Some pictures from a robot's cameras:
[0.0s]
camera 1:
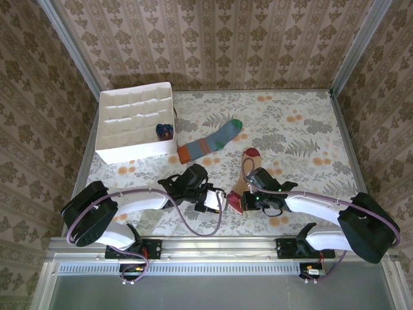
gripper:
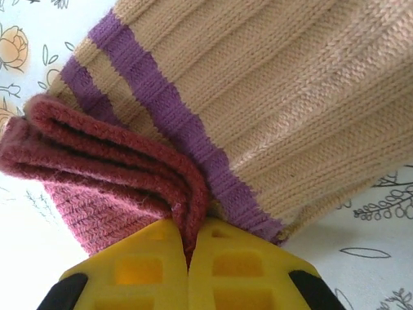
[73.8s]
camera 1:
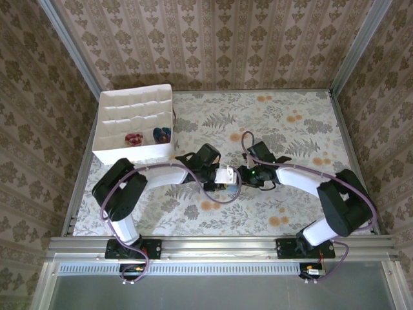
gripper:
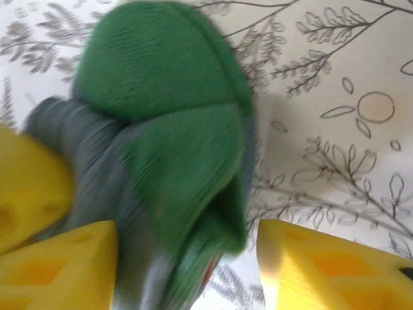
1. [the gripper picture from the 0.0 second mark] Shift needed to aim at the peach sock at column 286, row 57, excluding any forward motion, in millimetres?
right 21 / up 53
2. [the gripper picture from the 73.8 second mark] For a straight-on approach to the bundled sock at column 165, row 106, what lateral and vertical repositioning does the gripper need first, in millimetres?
left 7 / up 28
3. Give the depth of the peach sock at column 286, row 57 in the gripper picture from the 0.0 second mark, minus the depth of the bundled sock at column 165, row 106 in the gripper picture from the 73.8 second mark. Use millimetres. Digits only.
-40
